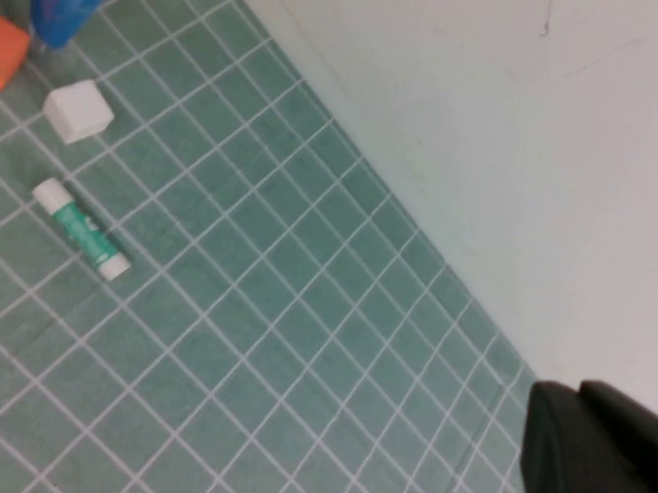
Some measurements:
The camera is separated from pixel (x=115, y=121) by 51 cm.
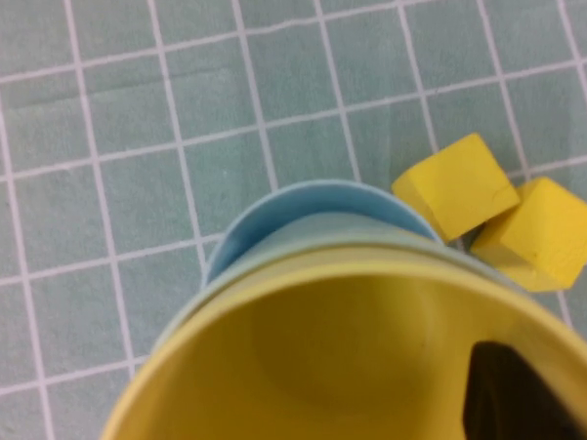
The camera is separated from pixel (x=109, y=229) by 29 cm.
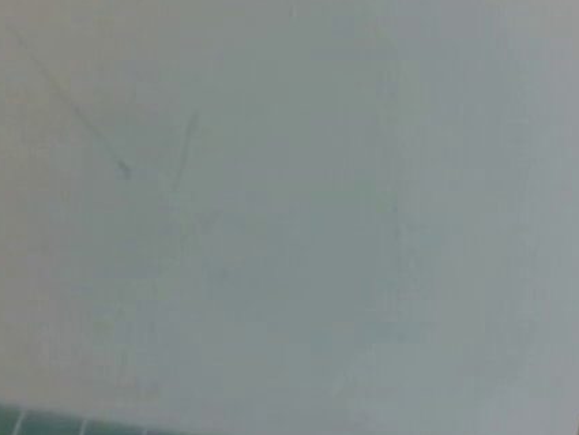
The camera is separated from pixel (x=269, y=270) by 65 cm.
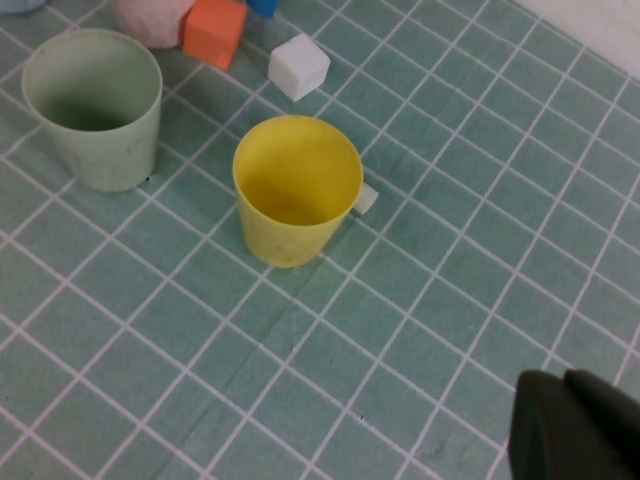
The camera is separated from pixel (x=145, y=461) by 36 cm.
